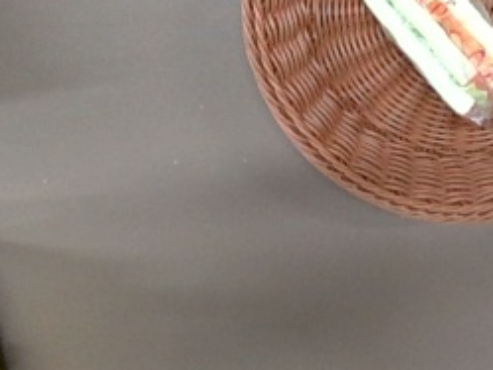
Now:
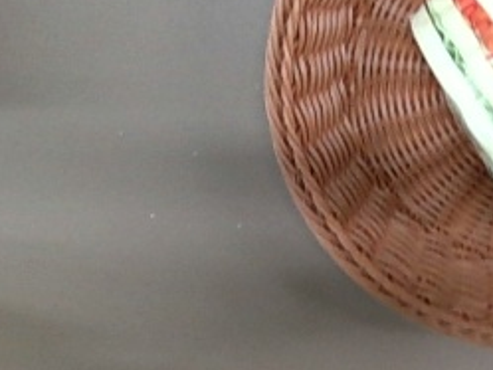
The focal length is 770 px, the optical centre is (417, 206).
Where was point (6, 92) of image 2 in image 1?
[48, 79]
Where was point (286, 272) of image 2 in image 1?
[287, 192]
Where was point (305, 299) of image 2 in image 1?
[306, 212]
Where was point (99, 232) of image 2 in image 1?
[136, 181]
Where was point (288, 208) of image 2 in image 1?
[281, 140]
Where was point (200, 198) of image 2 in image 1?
[211, 142]
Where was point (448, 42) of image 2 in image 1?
out of view
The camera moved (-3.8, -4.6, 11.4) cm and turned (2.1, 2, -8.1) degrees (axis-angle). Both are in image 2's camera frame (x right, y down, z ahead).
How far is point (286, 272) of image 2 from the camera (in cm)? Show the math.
Same point in image 1: (287, 192)
Lens distortion: small
With the camera's turn undone = (287, 192) rotated by (-2.1, -2, 8.1) degrees = (261, 200)
Shift in y = 200 - 272 = -72 px
Pixels from centre = 200 - 206 = -6 px
Depth = (focal length × move down - pixels from centre × move ahead) / shift = (770 × (-4.6) - (-6) × 11.4) / (-72) = (-3542 - (-68.4)) / (-72) = -3473.6 / (-72) = 48.2 cm
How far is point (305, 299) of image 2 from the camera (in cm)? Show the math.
Same point in image 1: (306, 212)
Lens distortion: small
With the camera's turn undone = (306, 212) rotated by (-2.1, -2, 8.1) degrees = (277, 223)
Shift in y = 223 - 299 = -76 px
Pixels from centre = 223 - 206 = 17 px
Depth = (focal length × move down - pixels from centre × move ahead) / shift = (770 × (-4.6) - 17 × 11.4) / (-76) = (-3542 - 193.8) / (-76) = -3735.8 / (-76) = 49.2 cm
